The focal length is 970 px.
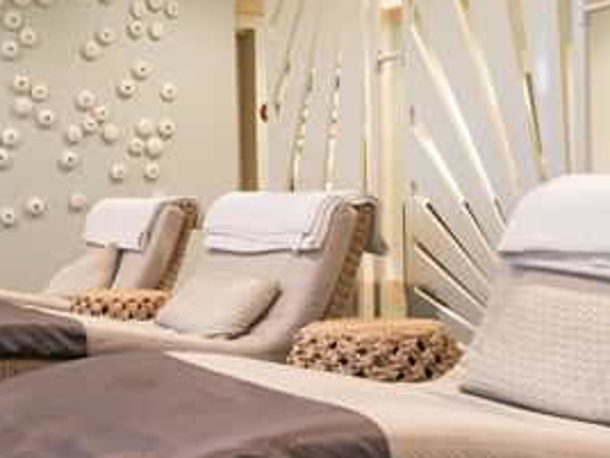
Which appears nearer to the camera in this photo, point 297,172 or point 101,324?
point 101,324

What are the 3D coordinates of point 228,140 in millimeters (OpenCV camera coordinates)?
(-500, -576, 6353)

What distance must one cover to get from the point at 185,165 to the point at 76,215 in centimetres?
80

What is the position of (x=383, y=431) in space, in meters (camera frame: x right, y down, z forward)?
(0.10, 0.26, 1.27)

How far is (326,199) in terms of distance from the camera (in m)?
3.09

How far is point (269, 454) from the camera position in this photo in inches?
46.9

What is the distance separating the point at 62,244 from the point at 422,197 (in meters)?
3.11

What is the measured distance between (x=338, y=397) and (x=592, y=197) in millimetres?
860

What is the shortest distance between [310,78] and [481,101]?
1116mm

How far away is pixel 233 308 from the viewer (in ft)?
9.94

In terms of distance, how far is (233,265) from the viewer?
341 cm

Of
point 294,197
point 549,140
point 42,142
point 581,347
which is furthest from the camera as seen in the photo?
point 42,142

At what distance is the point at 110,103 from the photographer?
592 cm

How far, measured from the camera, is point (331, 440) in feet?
4.05

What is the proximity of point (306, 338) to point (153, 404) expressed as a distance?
42.7 inches

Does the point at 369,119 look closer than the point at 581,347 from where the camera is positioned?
No

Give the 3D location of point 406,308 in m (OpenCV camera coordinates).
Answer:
(0.35, 0.28, 3.41)

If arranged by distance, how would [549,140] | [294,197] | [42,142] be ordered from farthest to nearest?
[42,142] > [294,197] > [549,140]

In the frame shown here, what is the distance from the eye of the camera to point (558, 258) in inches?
86.0

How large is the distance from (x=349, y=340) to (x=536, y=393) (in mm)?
599

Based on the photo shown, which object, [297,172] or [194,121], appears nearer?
[297,172]

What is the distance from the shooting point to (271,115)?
415cm

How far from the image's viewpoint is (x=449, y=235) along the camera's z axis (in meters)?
3.11
